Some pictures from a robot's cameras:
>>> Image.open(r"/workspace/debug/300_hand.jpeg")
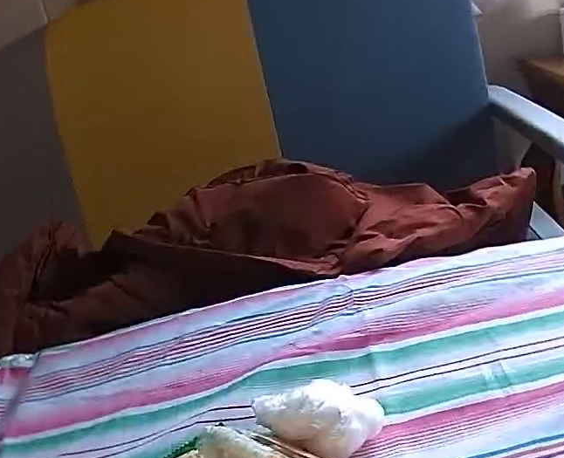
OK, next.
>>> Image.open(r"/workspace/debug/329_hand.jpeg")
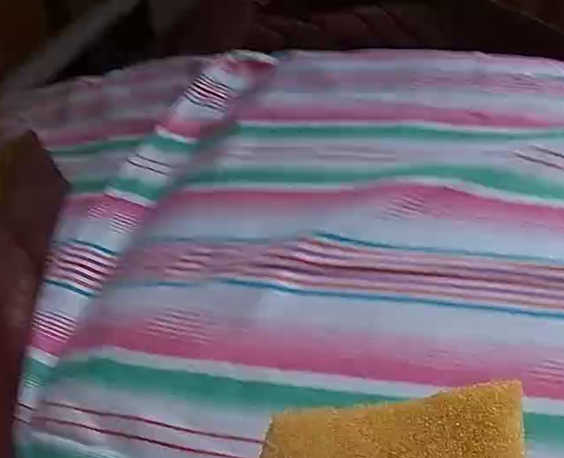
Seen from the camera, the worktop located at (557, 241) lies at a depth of 8.8 in.
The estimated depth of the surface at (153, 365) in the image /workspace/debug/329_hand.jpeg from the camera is 8.9 in.
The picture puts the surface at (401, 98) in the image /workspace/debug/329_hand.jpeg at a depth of 13.4 in.
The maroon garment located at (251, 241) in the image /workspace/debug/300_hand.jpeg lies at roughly 21.1 in from the camera.
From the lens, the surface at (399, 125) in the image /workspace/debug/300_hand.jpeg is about 35.4 in away.
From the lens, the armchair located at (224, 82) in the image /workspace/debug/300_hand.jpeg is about 35.4 in away.
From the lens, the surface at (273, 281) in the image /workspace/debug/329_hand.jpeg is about 9.6 in away.
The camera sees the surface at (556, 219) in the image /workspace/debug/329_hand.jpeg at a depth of 9.2 in.
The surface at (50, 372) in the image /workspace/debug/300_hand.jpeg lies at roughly 16.5 in from the camera.
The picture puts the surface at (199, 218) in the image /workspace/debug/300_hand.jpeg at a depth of 22.3 in.
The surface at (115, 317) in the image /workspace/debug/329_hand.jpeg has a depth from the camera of 10.1 in.
